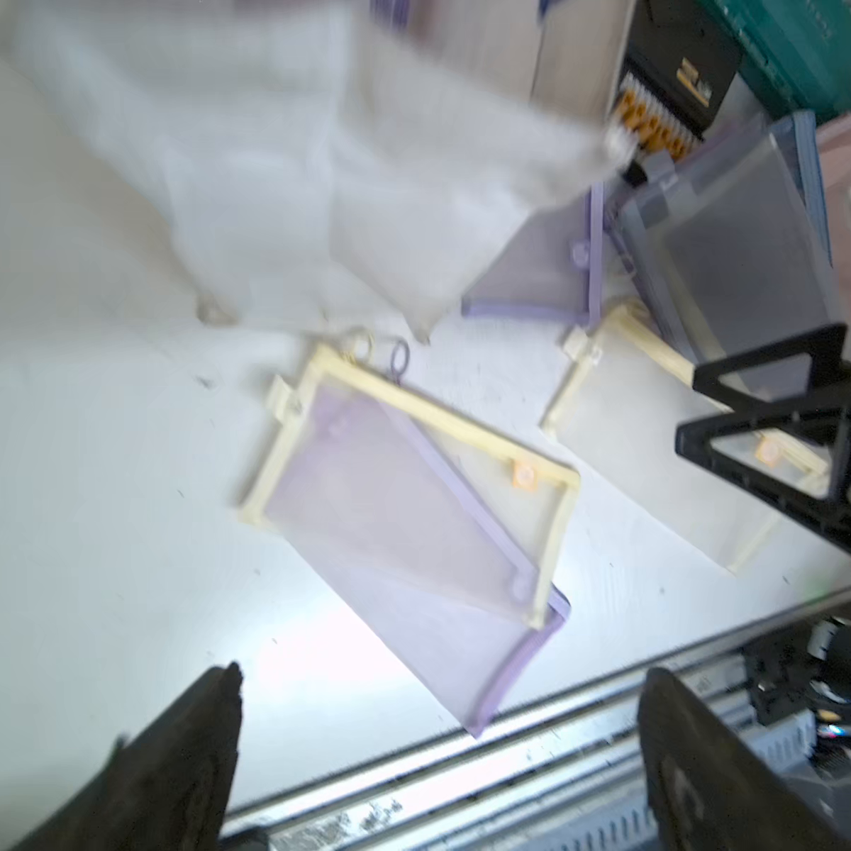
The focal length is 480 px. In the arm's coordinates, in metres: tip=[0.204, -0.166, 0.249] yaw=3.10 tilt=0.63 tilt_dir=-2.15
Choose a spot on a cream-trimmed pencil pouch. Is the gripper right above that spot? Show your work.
Cream-trimmed pencil pouch: at (408, 493)
Going straight down, the gripper lands at: (314, 526)
Error right in the image ≈ 0.065 m
Error up in the image ≈ 0.020 m
Image right, in the arm's axes = (cos(yaw), sin(yaw)) = (cos(3.10), sin(3.10)) = (-0.999, 0.042)
Image up, in the arm's axes = (-sin(yaw), cos(yaw)) = (-0.042, -0.999)
Move = error right × image right + error up × image up = 0.065 × (-0.999, 0.042) + 0.020 × (-0.042, -0.999) = (-0.066, -0.017) m
New position = tip + move = (0.204, -0.166) + (-0.066, -0.017) = (0.138, -0.183) m
Distance to move = √((-0.066)² + (-0.017)²) = 0.068 m
Lined up (within 0.02 m)? 0.068 ≥ 0.02, so no
